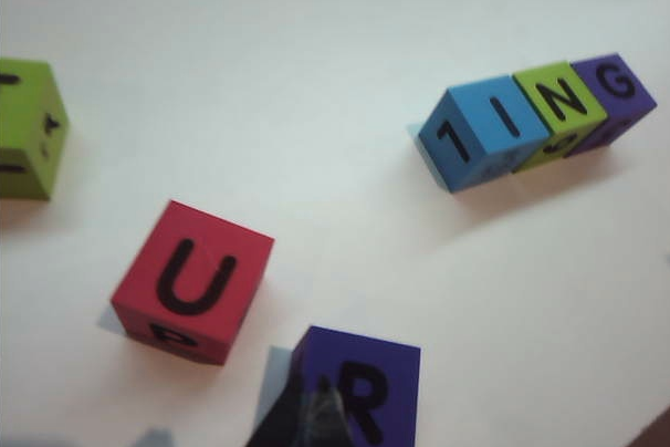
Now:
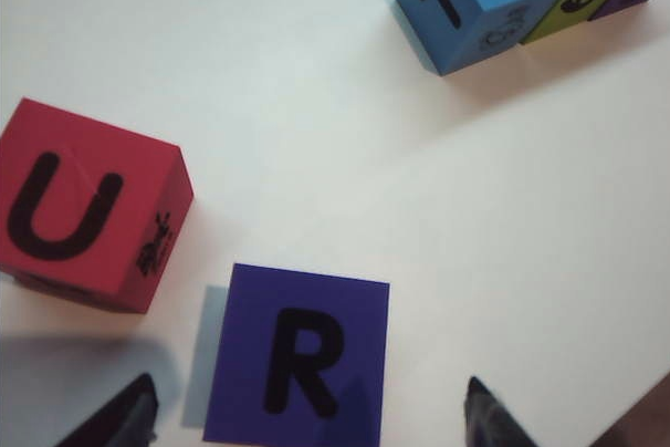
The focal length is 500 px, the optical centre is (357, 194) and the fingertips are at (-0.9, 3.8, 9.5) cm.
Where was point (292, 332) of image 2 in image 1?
[351, 379]
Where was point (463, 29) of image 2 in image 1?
[471, 163]
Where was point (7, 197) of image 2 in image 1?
[157, 268]
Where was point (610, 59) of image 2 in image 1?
[582, 188]
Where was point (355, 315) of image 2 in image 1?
[396, 370]
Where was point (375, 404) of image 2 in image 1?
[410, 439]
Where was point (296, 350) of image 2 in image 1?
[354, 393]
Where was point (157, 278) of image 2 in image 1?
[236, 337]
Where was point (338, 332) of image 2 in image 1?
[384, 381]
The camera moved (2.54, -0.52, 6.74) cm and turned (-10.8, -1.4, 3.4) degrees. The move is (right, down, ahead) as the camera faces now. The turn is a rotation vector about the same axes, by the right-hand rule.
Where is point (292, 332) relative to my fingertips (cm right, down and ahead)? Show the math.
Match in image 1: (351, 379)
Lens distortion: small
Without the rotation = (351, 379) rotated by (10.8, 1.4, -3.4) degrees = (371, 277)
Shift in x = 371 - 292 = 79 px
Pixels from centre = 371 - 357 = 14 px
Depth = (focal length × move right - pixels from centre × move ahead) / shift = (500 × 2.54 - 14 × 6.74) / 79 = (1270 - 94.36) / 79 = 1175.64 / 79 = 14.9 cm
Right of the camera = (x - centre x) × depth / focal length = (292 - 357) × 14.9 / 500 = -1.9 cm
Down from the camera = (y - centre y) × depth / focal length = (332 - 194) × 14.9 / 500 = 4.1 cm
Offset = (right, down, depth) - fingertips = (-1.9, 4.1, 14.9) - (-0.9, 3.8, 9.5) = (-1.0, 0.3, 5.4) cm
Would the fingertips close on that exact spot? no
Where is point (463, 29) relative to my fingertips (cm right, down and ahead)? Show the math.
Match in image 1: (471, 163)
Lens distortion: small
Without the rotation = (471, 163) rotated by (10.8, 1.4, -3.4) degrees = (483, 58)
Shift in y = 58 - 29 = 29 px
Pixels from centre = 58 - 194 = -136 px
Depth = (focal length × move down - pixels from centre × move ahead) / shift = (500 × (-0.52) - (-136) × 6.74) / 29 = (-260 - (-916.64)) / 29 = 656.64 / 29 = 22.6 cm
Right of the camera = (x - centre x) × depth / focal length = (463 - 357) × 22.6 / 500 = 4.8 cm
Down from the camera = (y - centre y) × depth / focal length = (29 - 194) × 22.6 / 500 = -7.5 cm
Offset = (right, down, depth) - fingertips = (4.8, -7.5, 22.6) - (-0.9, 3.8, 9.5) = (5.7, -11.3, 13.1) cm
Would the fingertips close on that exact spot? no
